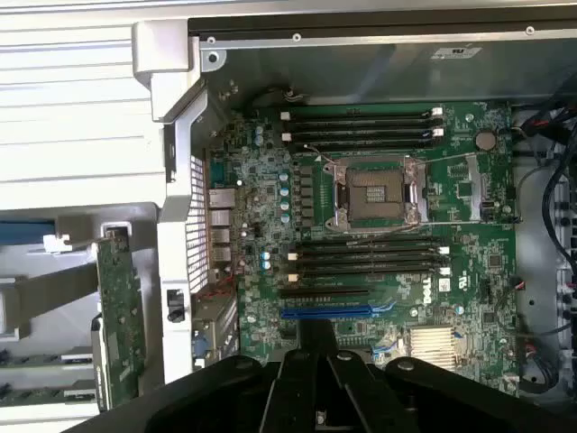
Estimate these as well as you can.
closer: point (x=119, y=161) or point (x=223, y=50):
Point (x=223, y=50)
distance camera to point (x=212, y=307):
0.28 m
real distance point (x=119, y=161) to the processor socket near (x=377, y=190):
0.27 m
